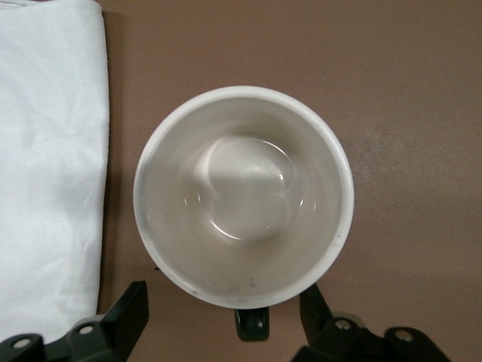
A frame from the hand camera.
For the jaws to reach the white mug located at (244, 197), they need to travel 0.5 in right, 1.8 in up and 1.7 in forward.
